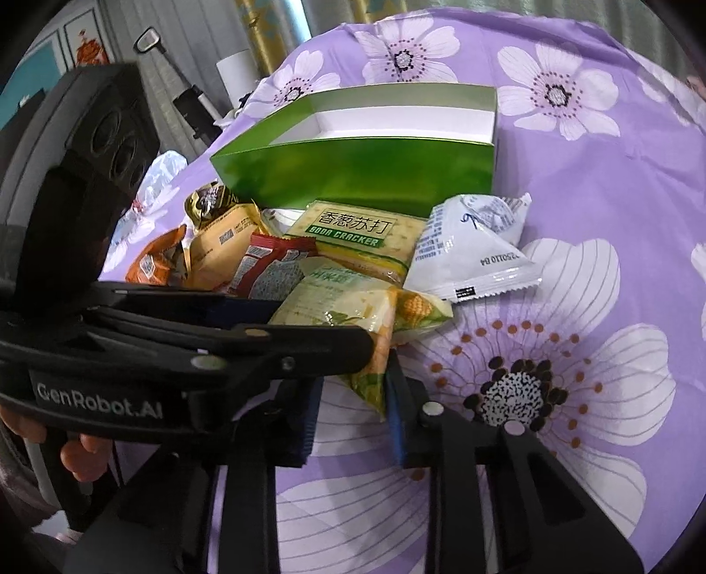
Q: I want to know how far pixel column 477, row 93 is from the camera. (in cm)
A: 23.1
Q: Which of pixel column 553, row 271 and pixel column 254, row 198 is at the front, depth-wise?
A: pixel column 553, row 271
Q: What's the camera depth reading for pixel column 342, row 407? (in cm)
A: 12.5
Q: Tell me how far into the scene pixel column 259, row 439 sits, measured from the camera. (in cm)
A: 6.2
Q: Which of pixel column 463, row 450 and pixel column 487, row 171 is at the greater distance from the camera?
A: pixel column 487, row 171
